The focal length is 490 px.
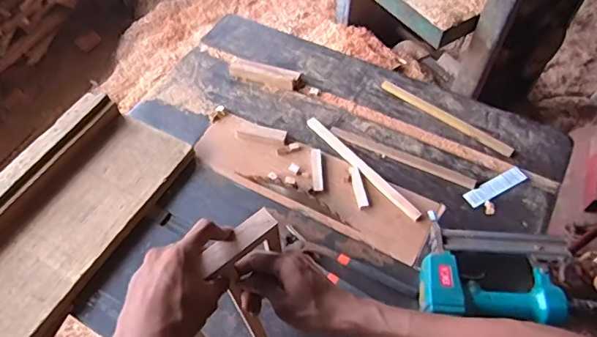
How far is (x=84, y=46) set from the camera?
2.296 m

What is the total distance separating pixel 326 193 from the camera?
871mm

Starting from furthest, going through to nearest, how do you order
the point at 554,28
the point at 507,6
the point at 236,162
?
the point at 554,28 → the point at 507,6 → the point at 236,162

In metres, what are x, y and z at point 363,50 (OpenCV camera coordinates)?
(0.238, -0.435, 1.807)

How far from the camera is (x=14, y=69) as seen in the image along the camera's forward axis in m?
2.041

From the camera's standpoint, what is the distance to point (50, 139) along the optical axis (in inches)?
34.76

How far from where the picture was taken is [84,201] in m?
0.843

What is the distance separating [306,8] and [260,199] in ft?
5.351

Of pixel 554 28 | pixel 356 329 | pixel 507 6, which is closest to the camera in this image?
pixel 356 329

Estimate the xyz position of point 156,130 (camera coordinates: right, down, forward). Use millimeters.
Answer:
(-268, -71, 932)

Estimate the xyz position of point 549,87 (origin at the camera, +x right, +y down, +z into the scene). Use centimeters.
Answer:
(103.4, -33.4, 202.8)

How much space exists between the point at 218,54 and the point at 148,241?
47.0 cm

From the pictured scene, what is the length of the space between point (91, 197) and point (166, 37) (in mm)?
1477

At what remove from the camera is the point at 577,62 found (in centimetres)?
220.0

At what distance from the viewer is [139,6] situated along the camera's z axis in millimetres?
2422

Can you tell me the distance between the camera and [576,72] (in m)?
2.090

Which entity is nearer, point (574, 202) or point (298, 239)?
point (298, 239)

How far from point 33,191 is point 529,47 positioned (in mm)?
1463

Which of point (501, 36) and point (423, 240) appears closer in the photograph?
point (423, 240)

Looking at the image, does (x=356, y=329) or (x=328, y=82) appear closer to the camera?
(x=356, y=329)

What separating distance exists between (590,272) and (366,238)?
14.97 inches

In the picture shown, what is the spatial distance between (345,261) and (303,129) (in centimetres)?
29.7

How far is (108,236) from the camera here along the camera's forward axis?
0.800 metres
